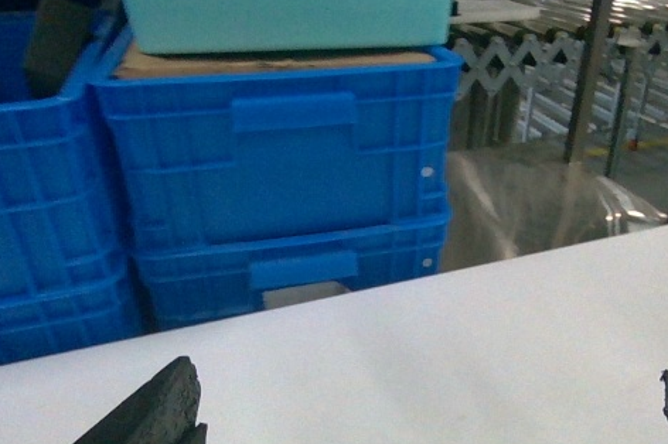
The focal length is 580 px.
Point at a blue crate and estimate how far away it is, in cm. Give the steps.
Location: (252, 157)
Endpoints: (115, 140), (443, 158)
Size in the image = sqrt((443 - 115)^2 + (158 - 140)^2) = 328 px
Actual size: about 29.5 cm
Depth = focal length * actual size / size in the image = 580 * 29.5 / 328 = 52.2 cm
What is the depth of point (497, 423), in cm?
42.6
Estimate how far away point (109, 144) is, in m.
0.49
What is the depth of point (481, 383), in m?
0.46
